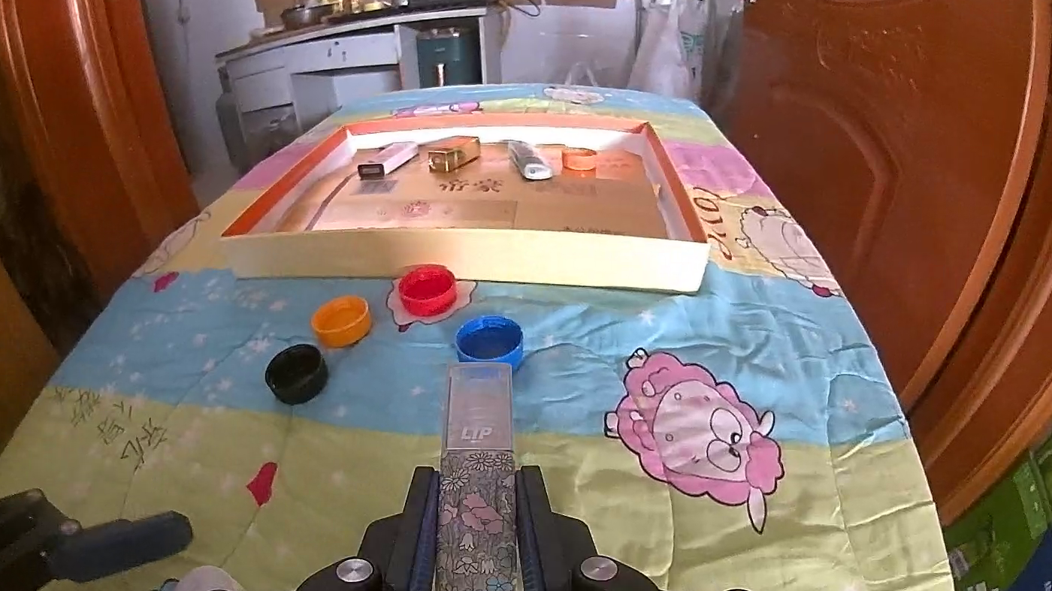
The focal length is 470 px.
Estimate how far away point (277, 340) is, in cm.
23.7
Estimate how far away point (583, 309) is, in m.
0.229
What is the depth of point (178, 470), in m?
0.179
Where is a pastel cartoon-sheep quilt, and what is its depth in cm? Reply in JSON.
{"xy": [724, 434], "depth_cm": 17.6}
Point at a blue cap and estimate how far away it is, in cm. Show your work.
Pixel: (482, 339)
Endpoints: (456, 334), (522, 345)
Size in the image = sqrt((522 - 456)**2 + (345 - 334)**2) = 67 px
Physical size ~ 3.1 cm
Depth = focal length * physical size / size in the image = 470 * 3.1 / 67 = 21.7 cm
